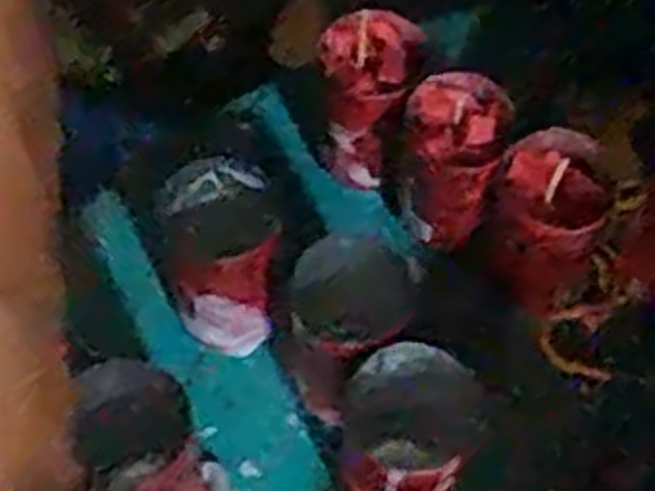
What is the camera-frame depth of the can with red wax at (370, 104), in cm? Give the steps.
Opposite edges: (391, 10), (336, 178)
True size across the view ~ 8.9 cm
Apparent size = sqrt((391 - 336)**2 + (178 - 10)**2) = 177 px
Focal length ~ 1160 px
Distance from the camera = focal length * true size / apparent size = 1160 * 8.9 / 177 = 58.3 cm
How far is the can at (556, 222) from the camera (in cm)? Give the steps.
Opposite edges: (587, 134), (523, 309)
True size across the view ~ 8.6 cm
Apparent size = sqrt((587 - 523)**2 + (309 - 134)**2) = 186 px
Distance from the camera = focal length * true size / apparent size = 1160 * 8.6 / 186 = 53.6 cm
